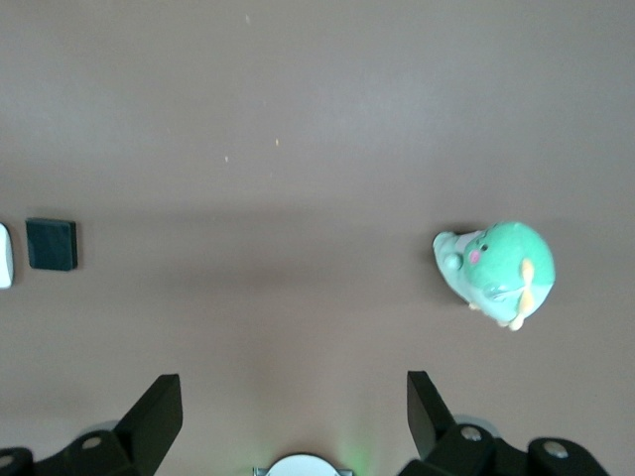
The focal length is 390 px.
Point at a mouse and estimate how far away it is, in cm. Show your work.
Location: (3, 256)
Opposite edges: (7, 227), (7, 288)
Size in the image = 288 - 227 = 61 px
True size ≈ 10.3 cm
Distance = focal length · true size / size in the image = 390 · 10.3 / 61 = 65.9 cm
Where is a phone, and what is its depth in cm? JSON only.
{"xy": [52, 244], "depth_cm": 62.2}
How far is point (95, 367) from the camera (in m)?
0.687
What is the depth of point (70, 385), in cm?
69.8
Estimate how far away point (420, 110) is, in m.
0.571
